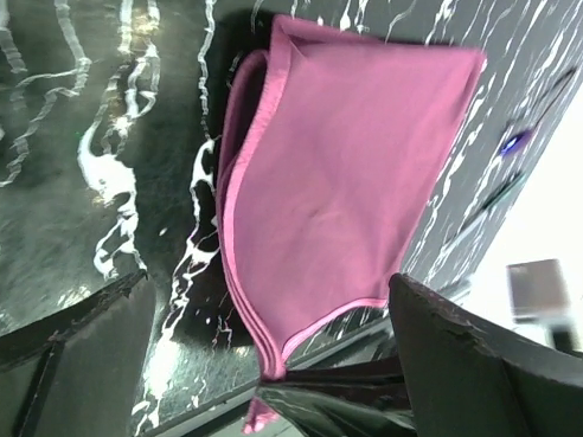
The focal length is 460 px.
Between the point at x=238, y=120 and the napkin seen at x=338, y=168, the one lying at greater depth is the napkin seen at x=338, y=168.
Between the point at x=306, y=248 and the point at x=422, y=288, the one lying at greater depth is the point at x=306, y=248.
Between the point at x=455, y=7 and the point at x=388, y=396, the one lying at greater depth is the point at x=455, y=7.
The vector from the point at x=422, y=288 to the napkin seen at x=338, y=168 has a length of 7 inches.
